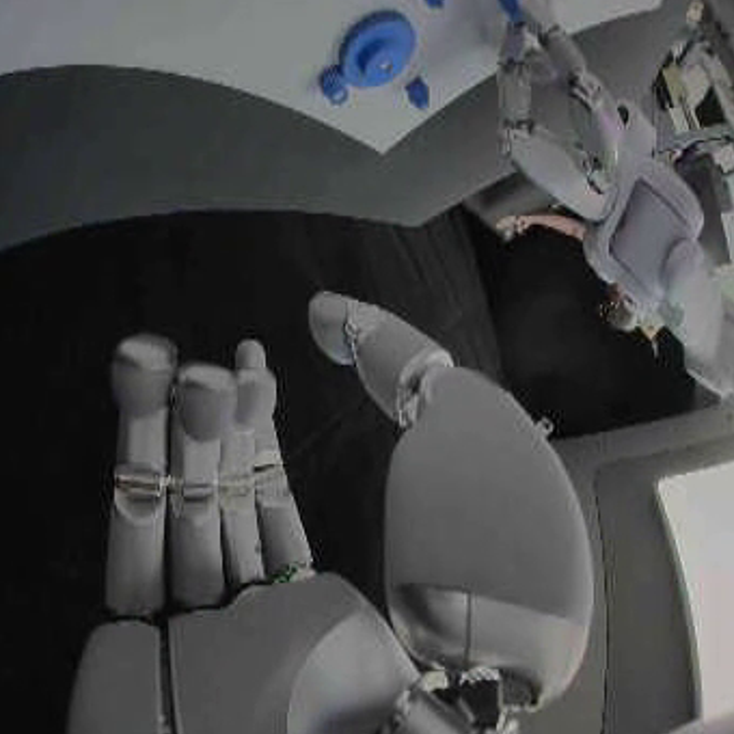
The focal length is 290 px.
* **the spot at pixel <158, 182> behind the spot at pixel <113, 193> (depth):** 0.030 meters
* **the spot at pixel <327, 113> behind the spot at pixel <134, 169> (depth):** 0.073 meters
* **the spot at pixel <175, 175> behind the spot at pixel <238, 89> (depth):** 0.040 meters
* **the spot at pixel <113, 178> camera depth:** 0.158 meters
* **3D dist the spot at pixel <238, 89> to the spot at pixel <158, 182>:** 0.103 meters
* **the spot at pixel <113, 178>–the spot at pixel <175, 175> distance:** 0.060 meters
